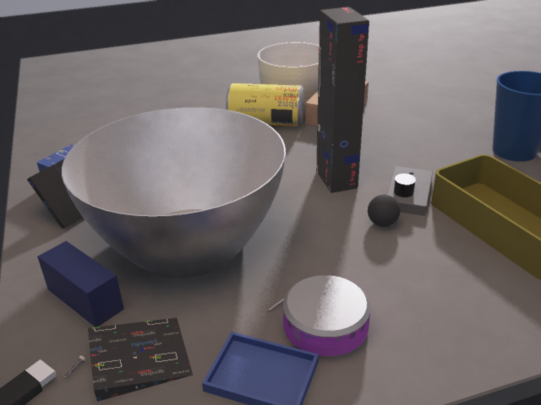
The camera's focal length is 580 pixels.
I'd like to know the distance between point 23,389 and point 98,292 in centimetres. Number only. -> 10.9
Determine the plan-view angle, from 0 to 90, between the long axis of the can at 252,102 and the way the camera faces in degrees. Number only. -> 81
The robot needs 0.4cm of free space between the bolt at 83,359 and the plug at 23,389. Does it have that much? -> yes
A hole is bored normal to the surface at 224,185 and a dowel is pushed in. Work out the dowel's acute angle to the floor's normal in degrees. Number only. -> 59
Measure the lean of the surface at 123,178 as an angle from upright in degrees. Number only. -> 25
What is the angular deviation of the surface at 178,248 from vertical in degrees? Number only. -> 21
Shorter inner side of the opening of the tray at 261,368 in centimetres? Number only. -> 5.9
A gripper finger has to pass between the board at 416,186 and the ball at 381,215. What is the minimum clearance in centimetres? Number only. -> 1.2
